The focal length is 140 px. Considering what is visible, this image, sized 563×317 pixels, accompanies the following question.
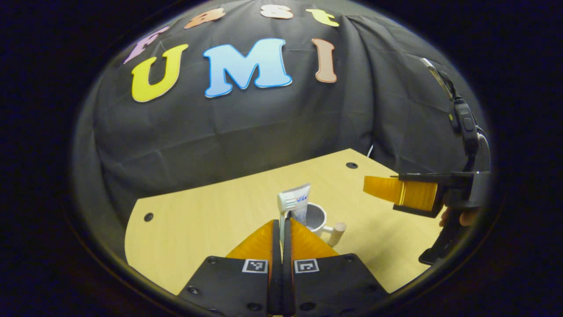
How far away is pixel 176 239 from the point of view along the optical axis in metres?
0.286

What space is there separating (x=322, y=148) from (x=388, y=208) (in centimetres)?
49.4

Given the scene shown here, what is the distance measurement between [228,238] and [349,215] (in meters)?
0.400

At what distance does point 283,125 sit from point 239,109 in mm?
206

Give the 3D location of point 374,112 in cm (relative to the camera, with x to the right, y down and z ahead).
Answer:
(62.2, -36.3, 74.0)

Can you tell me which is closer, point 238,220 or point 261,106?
point 238,220

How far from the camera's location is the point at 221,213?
1.372 feet

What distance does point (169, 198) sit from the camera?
0.465 metres

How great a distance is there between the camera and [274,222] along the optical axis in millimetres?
127

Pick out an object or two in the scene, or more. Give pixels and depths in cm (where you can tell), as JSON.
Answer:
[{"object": "pale wooden worktop", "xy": [198, 220], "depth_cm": 38.0}, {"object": "toothbrush", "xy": [286, 207], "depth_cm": 13.2}, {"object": "cup", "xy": [315, 217]}]

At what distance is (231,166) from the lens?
2.032ft

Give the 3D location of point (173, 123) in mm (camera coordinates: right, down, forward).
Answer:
(-437, -168, 430)

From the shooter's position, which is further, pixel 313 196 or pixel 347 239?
pixel 313 196

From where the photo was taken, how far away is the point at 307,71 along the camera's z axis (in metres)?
0.533

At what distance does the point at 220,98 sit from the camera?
0.480m

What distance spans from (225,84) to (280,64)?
0.862ft

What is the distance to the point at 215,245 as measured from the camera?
0.976 ft

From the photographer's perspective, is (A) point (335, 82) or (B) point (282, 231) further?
(A) point (335, 82)
